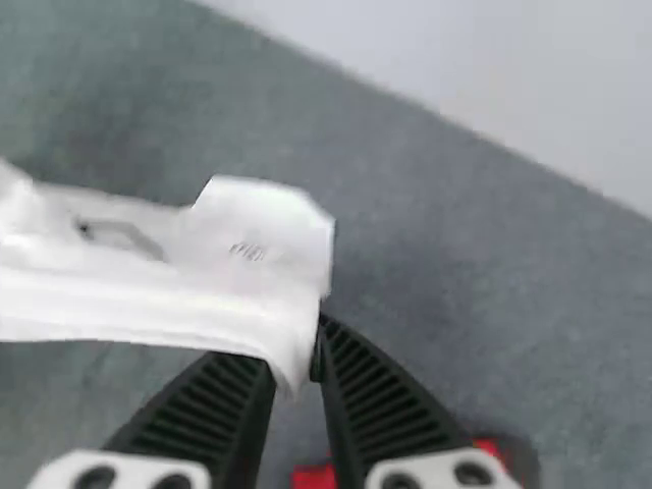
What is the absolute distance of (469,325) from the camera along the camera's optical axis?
409 mm

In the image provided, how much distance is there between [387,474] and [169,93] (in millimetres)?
386

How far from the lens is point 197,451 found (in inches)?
3.17

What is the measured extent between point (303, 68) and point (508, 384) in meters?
0.346

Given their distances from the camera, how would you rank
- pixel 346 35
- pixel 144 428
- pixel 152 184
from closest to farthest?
pixel 144 428 < pixel 152 184 < pixel 346 35

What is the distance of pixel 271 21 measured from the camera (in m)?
0.430

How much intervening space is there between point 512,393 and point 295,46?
0.378 m

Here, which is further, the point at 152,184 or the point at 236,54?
the point at 236,54

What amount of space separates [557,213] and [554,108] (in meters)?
0.110

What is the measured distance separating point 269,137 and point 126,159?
118mm

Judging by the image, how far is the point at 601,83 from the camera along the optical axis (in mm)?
398

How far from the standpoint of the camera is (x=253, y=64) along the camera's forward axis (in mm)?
425

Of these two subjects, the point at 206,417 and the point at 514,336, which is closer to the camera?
the point at 206,417

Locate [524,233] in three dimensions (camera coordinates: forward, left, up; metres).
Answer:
(0.461, -0.189, 0.011)

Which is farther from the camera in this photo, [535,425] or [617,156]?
[617,156]

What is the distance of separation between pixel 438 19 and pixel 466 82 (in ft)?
0.233

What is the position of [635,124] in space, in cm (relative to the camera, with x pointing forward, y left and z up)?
(42.9, -27.9, 11.2)

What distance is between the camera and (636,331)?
467 millimetres

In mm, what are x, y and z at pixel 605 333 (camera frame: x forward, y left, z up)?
(454, -266, -87)

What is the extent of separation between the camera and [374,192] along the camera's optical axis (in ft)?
1.385

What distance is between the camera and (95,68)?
37.7cm

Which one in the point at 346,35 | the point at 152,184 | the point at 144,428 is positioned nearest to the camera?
the point at 144,428

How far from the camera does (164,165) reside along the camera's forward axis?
0.369 meters
